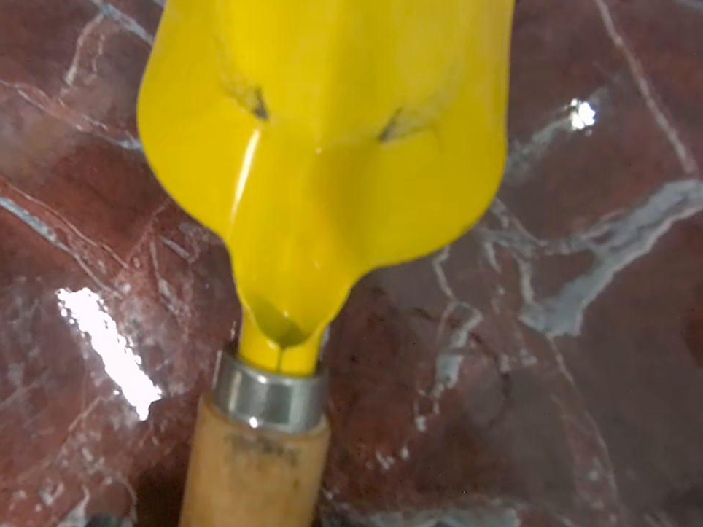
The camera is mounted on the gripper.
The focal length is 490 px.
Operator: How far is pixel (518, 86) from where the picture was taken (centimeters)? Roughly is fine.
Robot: about 11 cm
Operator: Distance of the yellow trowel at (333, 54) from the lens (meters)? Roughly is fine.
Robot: about 0.08 m
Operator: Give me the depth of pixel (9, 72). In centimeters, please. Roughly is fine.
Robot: about 9 cm
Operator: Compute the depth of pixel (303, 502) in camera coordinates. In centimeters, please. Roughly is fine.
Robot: about 8 cm
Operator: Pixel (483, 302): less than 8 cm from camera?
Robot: no
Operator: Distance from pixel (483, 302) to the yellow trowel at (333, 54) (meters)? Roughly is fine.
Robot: about 0.06 m
